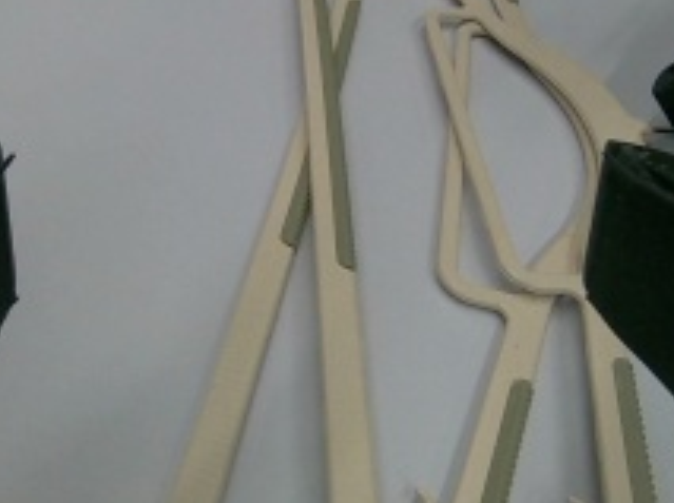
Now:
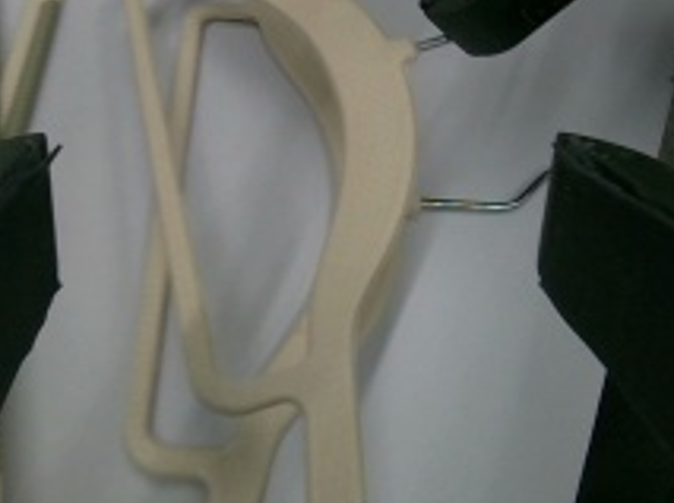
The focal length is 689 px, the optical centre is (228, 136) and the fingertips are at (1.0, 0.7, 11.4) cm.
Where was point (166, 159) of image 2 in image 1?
[454, 108]
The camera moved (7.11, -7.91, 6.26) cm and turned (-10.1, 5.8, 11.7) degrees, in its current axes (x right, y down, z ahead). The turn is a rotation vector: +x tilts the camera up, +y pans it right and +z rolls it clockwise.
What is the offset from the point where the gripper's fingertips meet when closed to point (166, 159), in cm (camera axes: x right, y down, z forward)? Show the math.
Match in image 1: (454, 108)
Lens distortion: small
Without the rotation = (454, 108) rotated by (10.1, -5.8, -11.7) degrees = (362, -51)
Parallax in y = -51 - 159 = -210 px
Pixels from centre = -51 - 136 = -187 px
Depth = (focal length * move down - pixels from centre * move ahead) / parallax = (689 * (-7.91) - (-187) * 6.26) / (-210) = (-5449.99 - (-1170.62)) / (-210) = -4279.37 / (-210) = 20.4 cm
Right of the camera = (x - centre x) * depth / focal length = (166 - 228) * 20.4 / 689 = -1.8 cm
Down from the camera = (y - centre y) * depth / focal length = (159 - 136) * 20.4 / 689 = 0.7 cm
Offset = (right, down, depth) - fingertips = (-1.8, 0.7, 20.4) - (1.0, 0.7, 11.4) = (-2.8, 0.0, 9.0) cm
Between the fingers? no
